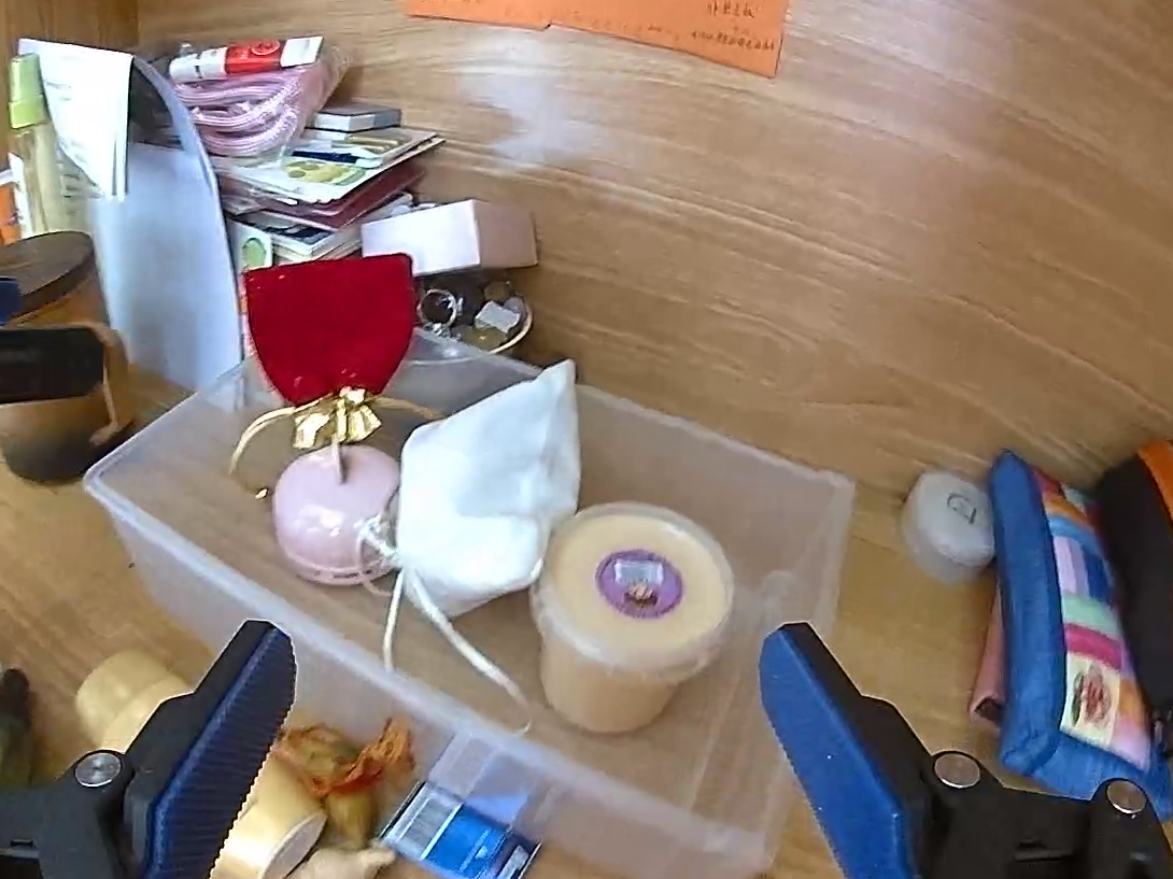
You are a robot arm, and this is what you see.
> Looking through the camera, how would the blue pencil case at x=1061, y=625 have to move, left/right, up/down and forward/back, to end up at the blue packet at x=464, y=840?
left: 250 mm; down: 55 mm; back: 15 mm
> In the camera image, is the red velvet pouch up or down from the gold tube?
up
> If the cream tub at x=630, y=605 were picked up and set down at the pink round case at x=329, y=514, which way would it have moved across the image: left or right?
left
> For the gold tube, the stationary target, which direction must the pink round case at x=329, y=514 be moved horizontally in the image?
left
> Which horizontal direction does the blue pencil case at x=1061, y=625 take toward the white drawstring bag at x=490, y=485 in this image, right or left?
left
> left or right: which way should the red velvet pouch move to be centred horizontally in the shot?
right
